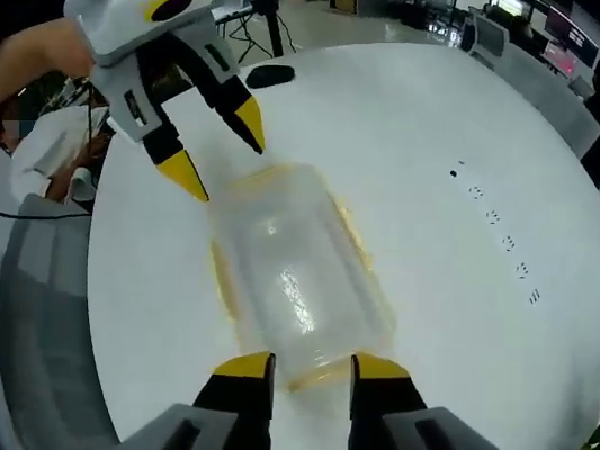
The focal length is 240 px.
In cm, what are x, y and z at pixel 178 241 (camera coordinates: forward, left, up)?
(27.7, 15.7, -1.9)

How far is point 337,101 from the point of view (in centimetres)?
37.4

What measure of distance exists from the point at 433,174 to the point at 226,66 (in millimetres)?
280

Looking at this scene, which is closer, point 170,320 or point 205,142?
point 170,320

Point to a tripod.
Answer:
(267, 8)

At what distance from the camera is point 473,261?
22.3cm

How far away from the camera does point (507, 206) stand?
0.818 ft

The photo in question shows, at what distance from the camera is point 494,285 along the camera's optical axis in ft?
0.673

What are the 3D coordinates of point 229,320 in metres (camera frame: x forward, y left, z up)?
(0.226, 0.075, -0.099)

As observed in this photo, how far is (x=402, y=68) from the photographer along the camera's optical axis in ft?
1.439

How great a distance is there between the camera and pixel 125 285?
256 mm

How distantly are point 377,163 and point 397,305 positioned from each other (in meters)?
0.184

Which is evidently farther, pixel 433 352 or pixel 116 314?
pixel 116 314

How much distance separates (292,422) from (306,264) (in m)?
0.167

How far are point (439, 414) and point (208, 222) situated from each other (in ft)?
0.963

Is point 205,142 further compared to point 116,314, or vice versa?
point 205,142

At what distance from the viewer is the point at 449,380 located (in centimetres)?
16.7

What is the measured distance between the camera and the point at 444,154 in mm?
299
